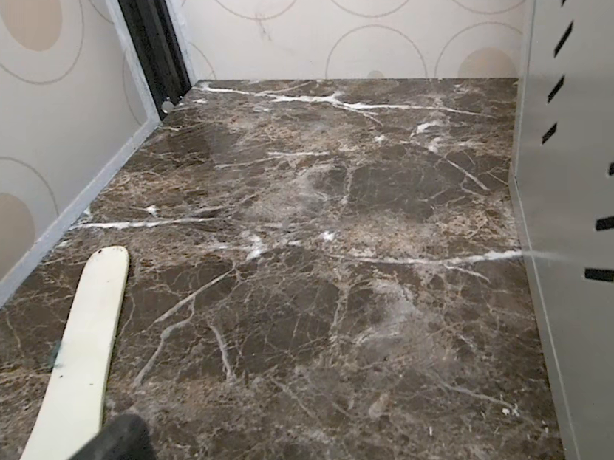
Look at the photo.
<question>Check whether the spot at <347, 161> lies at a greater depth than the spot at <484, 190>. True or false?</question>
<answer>True</answer>
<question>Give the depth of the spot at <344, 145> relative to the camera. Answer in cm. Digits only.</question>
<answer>37.3</answer>
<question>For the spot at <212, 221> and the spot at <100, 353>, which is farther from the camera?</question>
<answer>spot at <212, 221></answer>
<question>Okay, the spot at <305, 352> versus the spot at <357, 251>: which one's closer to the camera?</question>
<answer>spot at <305, 352></answer>
